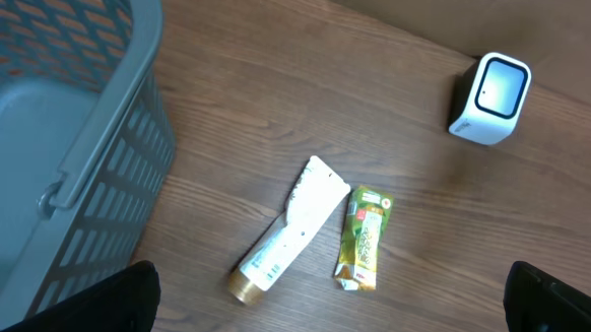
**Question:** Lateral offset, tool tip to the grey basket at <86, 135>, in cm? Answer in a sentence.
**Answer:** To be in line with the grey basket at <86, 135>, the fingertips should slide 14.2 cm to the left.

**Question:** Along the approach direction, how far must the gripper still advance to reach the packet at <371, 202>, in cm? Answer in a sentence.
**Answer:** Measured along the approach axis, the fingertips are short of the packet at <371, 202> by 31.6 cm.

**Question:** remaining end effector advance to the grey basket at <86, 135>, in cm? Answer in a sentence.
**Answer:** In the gripper's forward direction, the gap from the tips to the grey basket at <86, 135> measures 11.1 cm.

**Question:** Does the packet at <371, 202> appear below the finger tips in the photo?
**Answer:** No.

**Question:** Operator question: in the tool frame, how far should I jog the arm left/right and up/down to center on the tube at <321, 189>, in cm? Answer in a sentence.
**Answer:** The alignment correction needed for the tube at <321, 189> in the tool frame is 0.8 cm to the left and 16.4 cm down.

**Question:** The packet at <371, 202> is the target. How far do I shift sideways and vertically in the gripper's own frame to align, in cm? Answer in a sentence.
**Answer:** Aligning the claw with the packet at <371, 202> in the gripper frame takes 6.1 cm to the right and 17.7 cm down.

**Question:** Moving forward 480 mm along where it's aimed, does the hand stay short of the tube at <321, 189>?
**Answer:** no

